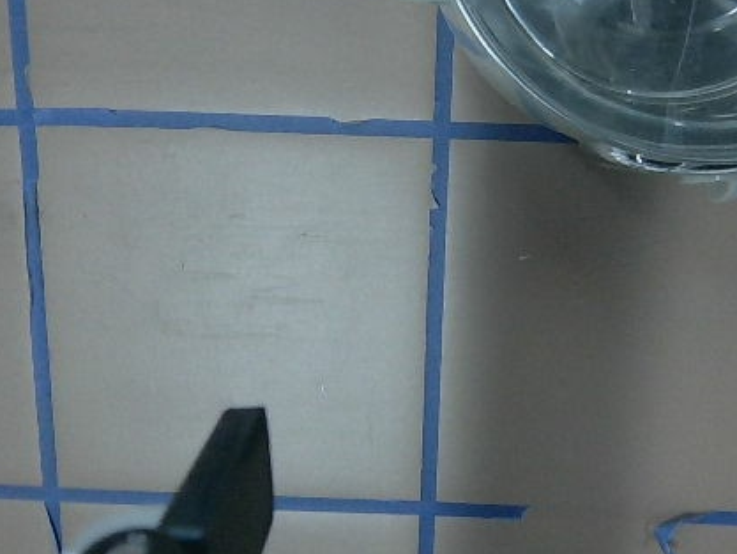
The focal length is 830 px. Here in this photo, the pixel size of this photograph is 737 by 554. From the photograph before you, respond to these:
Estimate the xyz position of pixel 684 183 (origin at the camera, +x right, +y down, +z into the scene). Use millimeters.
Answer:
(180, -53, 454)

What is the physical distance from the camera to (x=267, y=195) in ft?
1.587

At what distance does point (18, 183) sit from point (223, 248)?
4.83 inches

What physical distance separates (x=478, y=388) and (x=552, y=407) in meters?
0.047

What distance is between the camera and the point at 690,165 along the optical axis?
1.100ft

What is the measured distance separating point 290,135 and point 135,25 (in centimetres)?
10.4

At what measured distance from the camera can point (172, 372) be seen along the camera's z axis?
519 millimetres

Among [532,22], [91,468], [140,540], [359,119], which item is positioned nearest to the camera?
[140,540]

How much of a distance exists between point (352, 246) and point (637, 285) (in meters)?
0.168

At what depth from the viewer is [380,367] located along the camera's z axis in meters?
0.502

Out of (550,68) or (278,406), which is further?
(278,406)

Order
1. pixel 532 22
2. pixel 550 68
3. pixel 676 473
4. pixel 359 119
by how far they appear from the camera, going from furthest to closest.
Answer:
1. pixel 676 473
2. pixel 359 119
3. pixel 532 22
4. pixel 550 68

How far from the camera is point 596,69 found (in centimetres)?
38.8

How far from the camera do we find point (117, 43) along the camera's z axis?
1.546 ft

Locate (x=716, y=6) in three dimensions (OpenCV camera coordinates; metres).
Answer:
(0.167, -0.130, 0.378)

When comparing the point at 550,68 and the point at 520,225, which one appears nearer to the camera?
the point at 550,68

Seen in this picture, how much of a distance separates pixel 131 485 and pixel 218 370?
3.77 inches

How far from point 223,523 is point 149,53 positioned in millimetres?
398

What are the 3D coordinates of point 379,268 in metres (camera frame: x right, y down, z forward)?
(0.006, -0.005, 0.487)

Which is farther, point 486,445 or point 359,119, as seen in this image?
point 486,445

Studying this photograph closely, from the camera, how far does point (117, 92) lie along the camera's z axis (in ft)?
1.569

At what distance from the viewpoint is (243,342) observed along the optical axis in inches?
20.01

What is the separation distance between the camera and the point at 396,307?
19.36 inches
